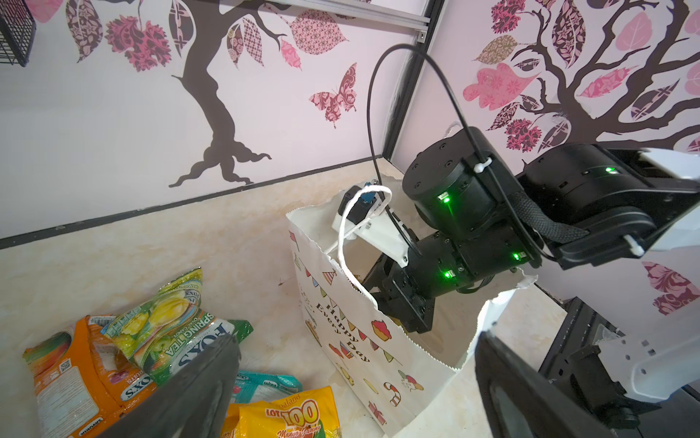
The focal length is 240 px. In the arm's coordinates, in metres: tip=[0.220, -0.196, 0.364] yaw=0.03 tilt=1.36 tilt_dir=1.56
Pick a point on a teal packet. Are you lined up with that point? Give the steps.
Teal packet: at (256, 387)
Spot straight below the gripper: below the picture
Gap right in the picture ≈ -0.075 m
Gap up in the picture ≈ 0.082 m
Picture right, in the arm's axes = (cos(yaw), sin(yaw)) = (cos(0.03), sin(0.03)) = (1.000, 0.030)
Picture up, in the arm's axes = (-sin(yaw), cos(yaw)) = (-0.030, 1.000)
Move = gap right × picture right + gap up × picture up = -0.075 × (1.000, 0.030) + 0.082 × (-0.030, 1.000) = (-0.077, 0.080) m
New position = tip + move = (0.220, -0.196) + (-0.077, 0.080) = (0.143, -0.116) m
Length of the move = √((-0.077)² + 0.080²) = 0.111 m
Lined up (within 0.02 m)? 0.111 ≥ 0.02, so no
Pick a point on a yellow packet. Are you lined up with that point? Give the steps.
Yellow packet: at (302, 415)
Spot straight below the gripper: below the picture
Gap right in the picture ≈ -0.006 m
Gap up in the picture ≈ 0.043 m
Picture right, in the arm's axes = (cos(yaw), sin(yaw)) = (cos(0.03), sin(0.03)) = (1.000, 0.030)
Picture up, in the arm's axes = (-sin(yaw), cos(yaw)) = (-0.030, 1.000)
Move = gap right × picture right + gap up × picture up = -0.006 × (1.000, 0.030) + 0.043 × (-0.030, 1.000) = (-0.007, 0.043) m
New position = tip + move = (0.220, -0.196) + (-0.007, 0.043) = (0.213, -0.153) m
Length of the move = √((-0.007)² + 0.043²) = 0.044 m
Lined up (within 0.02 m)? 0.044 ≥ 0.02, so no
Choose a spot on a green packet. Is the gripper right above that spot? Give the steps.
Green packet: at (166, 330)
Spot straight below the gripper: below the picture
Gap right in the picture ≈ -0.206 m
Gap up in the picture ≈ 0.125 m
Picture right, in the arm's axes = (cos(yaw), sin(yaw)) = (cos(0.03), sin(0.03)) = (1.000, 0.030)
Picture up, in the arm's axes = (-sin(yaw), cos(yaw)) = (-0.030, 1.000)
Move = gap right × picture right + gap up × picture up = -0.206 × (1.000, 0.030) + 0.125 × (-0.030, 1.000) = (-0.210, 0.119) m
New position = tip + move = (0.220, -0.196) + (-0.210, 0.119) = (0.010, -0.077) m
Length of the move = √((-0.210)² + 0.119²) = 0.241 m
Lined up (within 0.02 m)? 0.241 ≥ 0.02, so no
